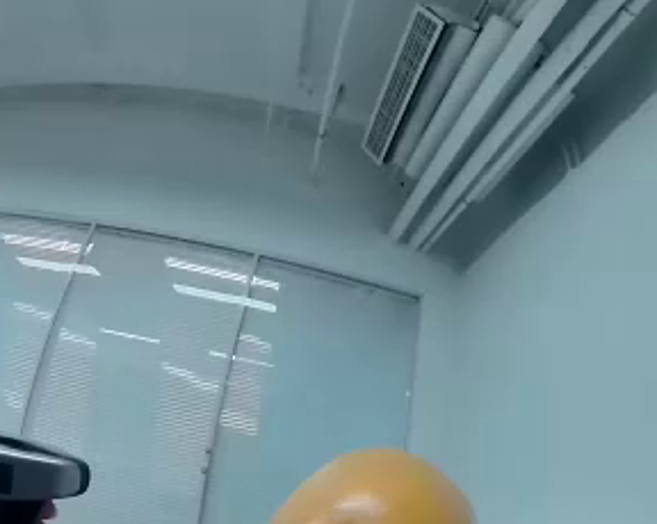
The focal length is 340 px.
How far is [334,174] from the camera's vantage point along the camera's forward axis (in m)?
2.811

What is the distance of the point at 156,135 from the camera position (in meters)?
2.767

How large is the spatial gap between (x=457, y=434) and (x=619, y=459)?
3.693 ft

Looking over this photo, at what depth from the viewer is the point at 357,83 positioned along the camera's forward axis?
2.427 m

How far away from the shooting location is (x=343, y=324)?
2.174m

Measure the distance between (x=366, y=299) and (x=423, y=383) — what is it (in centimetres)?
67.6

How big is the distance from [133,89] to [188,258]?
192.7 cm

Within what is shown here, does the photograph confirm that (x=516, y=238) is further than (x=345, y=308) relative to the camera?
No

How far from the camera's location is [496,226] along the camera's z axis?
2.218 metres

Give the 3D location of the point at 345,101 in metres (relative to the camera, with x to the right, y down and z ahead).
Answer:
(0.104, -1.157, 2.533)

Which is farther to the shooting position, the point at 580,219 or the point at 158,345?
the point at 158,345

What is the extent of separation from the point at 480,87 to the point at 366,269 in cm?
131.2

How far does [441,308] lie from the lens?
7.704 ft

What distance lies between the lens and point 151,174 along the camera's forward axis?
256.1cm

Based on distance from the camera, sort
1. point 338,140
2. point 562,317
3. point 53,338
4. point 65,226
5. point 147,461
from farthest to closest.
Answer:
point 338,140 → point 65,226 → point 53,338 → point 147,461 → point 562,317

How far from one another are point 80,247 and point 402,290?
2.210 meters

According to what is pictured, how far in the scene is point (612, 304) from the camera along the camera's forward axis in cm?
105.3

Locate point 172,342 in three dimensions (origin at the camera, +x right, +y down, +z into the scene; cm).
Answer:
(-93.4, 43.5, 194.9)

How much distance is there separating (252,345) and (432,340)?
1.177 metres

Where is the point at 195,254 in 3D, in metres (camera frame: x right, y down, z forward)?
(-0.864, -0.077, 2.268)

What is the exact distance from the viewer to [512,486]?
1160mm

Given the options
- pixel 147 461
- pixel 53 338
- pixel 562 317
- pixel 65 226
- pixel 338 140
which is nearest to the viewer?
pixel 562 317

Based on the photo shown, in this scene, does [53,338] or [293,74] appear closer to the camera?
[53,338]
